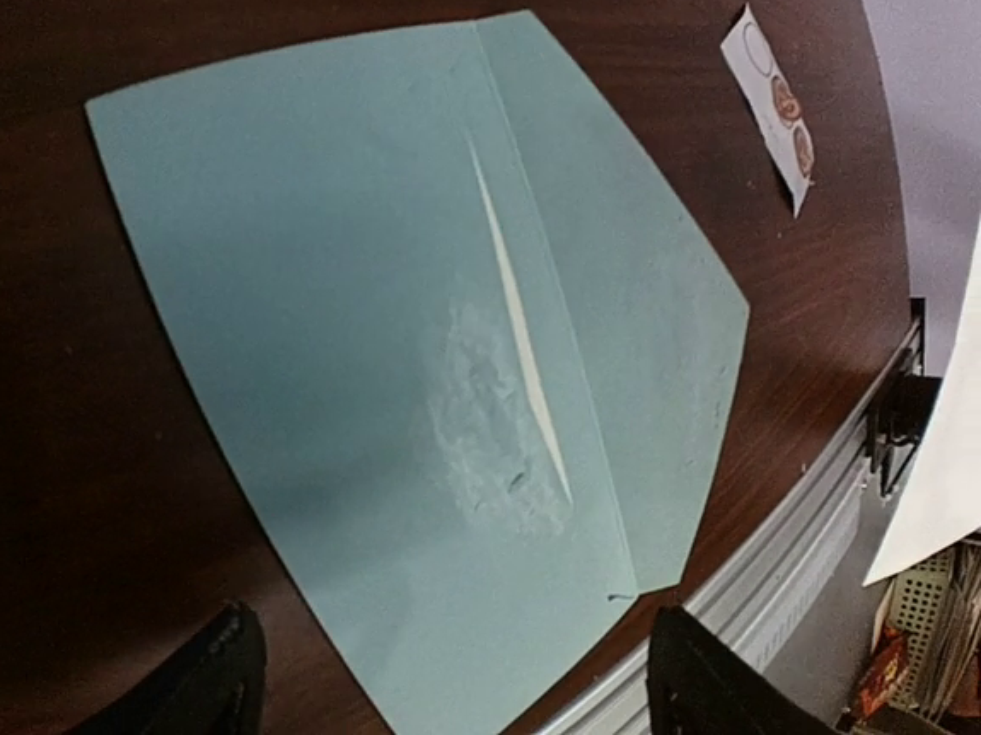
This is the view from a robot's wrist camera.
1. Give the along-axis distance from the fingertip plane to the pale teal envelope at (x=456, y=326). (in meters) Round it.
0.08 meters
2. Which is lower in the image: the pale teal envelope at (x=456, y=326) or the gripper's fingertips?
the gripper's fingertips
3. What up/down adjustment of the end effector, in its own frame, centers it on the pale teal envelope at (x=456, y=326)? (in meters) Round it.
up: 0.03 meters
